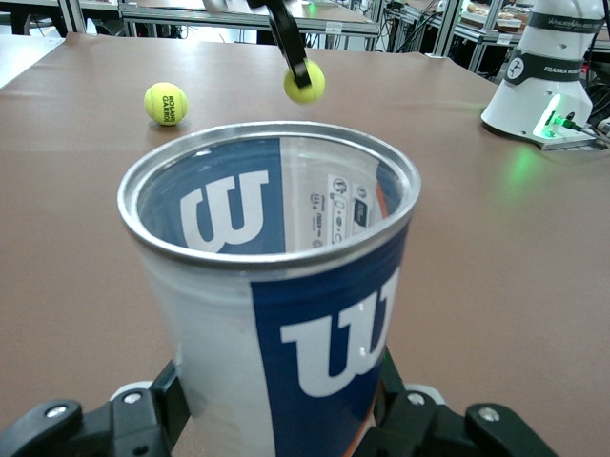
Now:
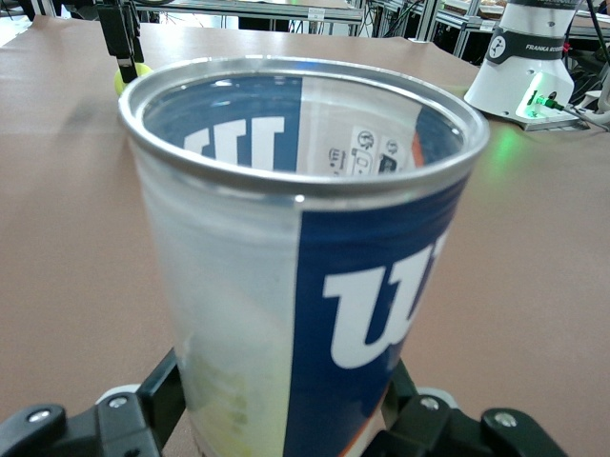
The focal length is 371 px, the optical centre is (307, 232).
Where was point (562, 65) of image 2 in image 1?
[581, 86]
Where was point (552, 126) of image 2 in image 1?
[569, 145]
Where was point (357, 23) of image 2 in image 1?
[374, 36]
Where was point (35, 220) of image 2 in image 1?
[75, 235]
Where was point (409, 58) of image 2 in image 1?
[425, 74]
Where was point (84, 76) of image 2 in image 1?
[114, 92]
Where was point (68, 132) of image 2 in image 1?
[101, 149]
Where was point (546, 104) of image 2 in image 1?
[564, 124]
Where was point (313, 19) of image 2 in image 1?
[330, 32]
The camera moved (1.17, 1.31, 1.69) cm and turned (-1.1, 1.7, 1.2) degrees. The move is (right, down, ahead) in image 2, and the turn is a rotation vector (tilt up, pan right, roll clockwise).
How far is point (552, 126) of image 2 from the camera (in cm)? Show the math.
Same point in image 1: (569, 145)
Lens distortion: small
Without the rotation = (569, 145) rotated by (1.1, -1.7, -1.2) degrees = (552, 134)
Shift in y = 134 − 126 = 8 px, too small to triangulate
Depth by eye ≈ 69.2 cm
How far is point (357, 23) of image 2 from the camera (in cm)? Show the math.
Same point in image 1: (374, 36)
Lens distortion: small
Without the rotation = (374, 36) rotated by (1.1, -1.7, -1.2) degrees = (359, 26)
Shift in y = 26 − 23 = 3 px, too small to triangulate
Depth by eye ≈ 184.5 cm
